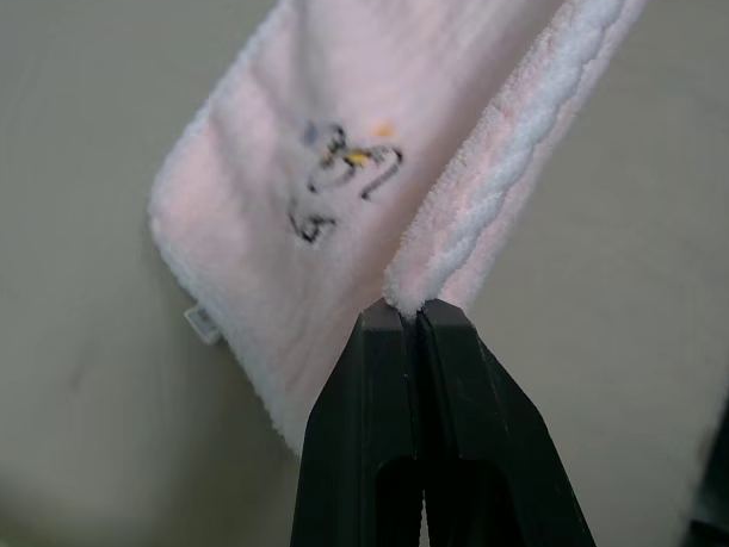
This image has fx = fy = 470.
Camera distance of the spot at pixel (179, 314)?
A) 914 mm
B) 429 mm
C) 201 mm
C) 201 mm
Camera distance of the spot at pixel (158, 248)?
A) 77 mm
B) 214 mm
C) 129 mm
B) 214 mm
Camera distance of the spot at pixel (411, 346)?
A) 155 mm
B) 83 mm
B) 83 mm
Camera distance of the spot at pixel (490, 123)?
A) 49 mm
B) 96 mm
B) 96 mm
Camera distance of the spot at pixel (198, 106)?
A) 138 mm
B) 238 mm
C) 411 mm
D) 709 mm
B) 238 mm
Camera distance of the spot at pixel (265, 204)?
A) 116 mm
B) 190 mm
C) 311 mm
B) 190 mm
